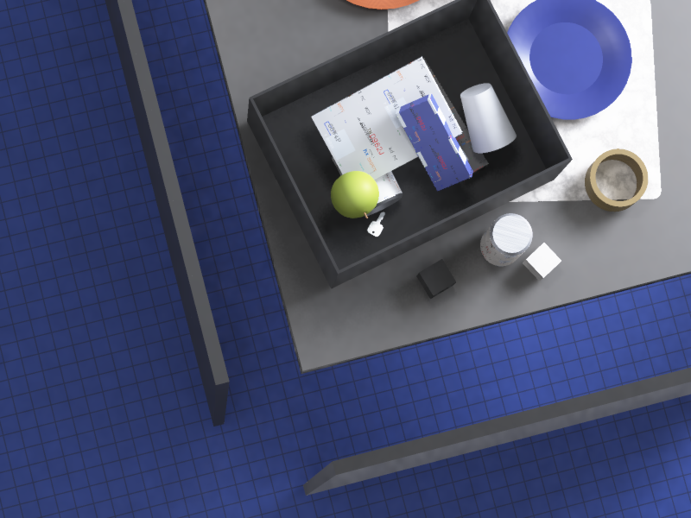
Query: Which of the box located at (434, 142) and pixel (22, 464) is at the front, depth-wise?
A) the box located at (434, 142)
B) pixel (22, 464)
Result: A)
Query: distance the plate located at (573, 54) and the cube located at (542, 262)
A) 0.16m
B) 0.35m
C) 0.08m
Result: B)
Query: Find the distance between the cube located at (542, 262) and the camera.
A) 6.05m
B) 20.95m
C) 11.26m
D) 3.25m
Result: D)
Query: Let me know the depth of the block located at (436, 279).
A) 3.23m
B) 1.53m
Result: A)
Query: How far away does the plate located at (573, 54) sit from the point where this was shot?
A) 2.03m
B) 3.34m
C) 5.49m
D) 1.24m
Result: B)
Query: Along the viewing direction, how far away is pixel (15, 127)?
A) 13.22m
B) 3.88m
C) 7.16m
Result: B)
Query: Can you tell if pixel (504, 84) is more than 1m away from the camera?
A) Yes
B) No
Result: A)
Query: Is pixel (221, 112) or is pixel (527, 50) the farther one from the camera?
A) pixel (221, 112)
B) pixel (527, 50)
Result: A)
